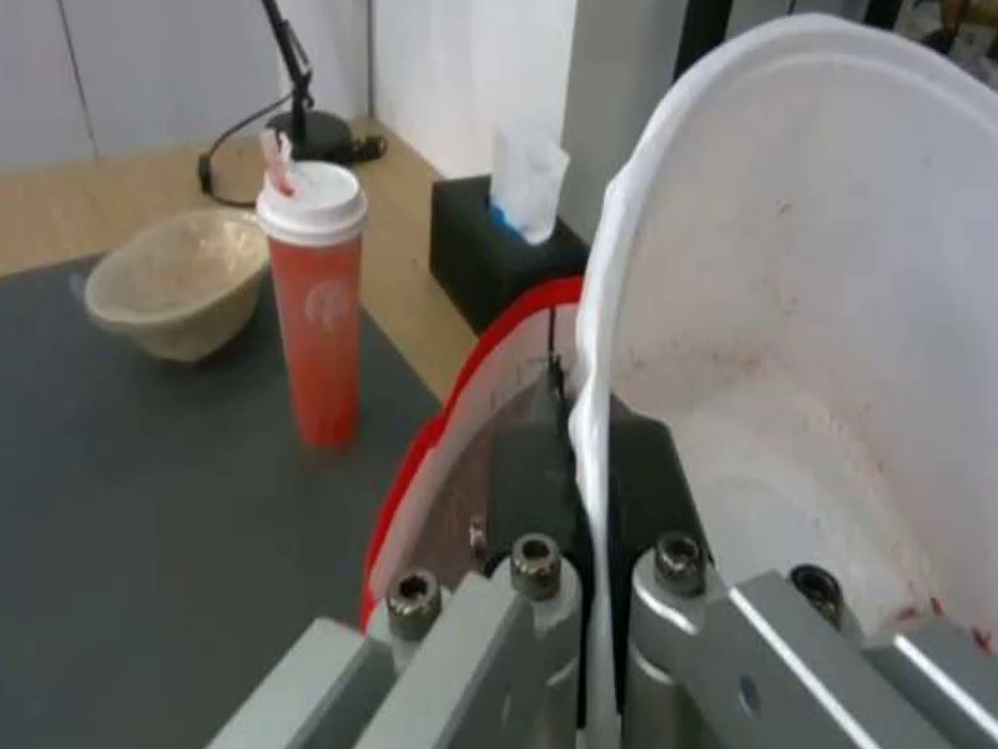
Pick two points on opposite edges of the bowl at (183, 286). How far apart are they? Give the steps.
Physical size ~ 14.3 cm
Edge pixels: (146, 230), (222, 344)
Size in the image = sqrt((222 - 146)**2 + (344 - 230)**2) = 137 px
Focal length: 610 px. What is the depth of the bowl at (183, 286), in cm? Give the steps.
Distance = focal length * physical size / size in the image = 610 * 14.3 / 137 = 63.7 cm
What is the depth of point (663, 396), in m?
0.192
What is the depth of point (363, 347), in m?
0.696
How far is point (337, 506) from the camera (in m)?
0.543
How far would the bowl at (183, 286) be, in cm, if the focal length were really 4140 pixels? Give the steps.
Distance = focal length * physical size / size in the image = 4140 * 14.3 / 137 = 432.1 cm
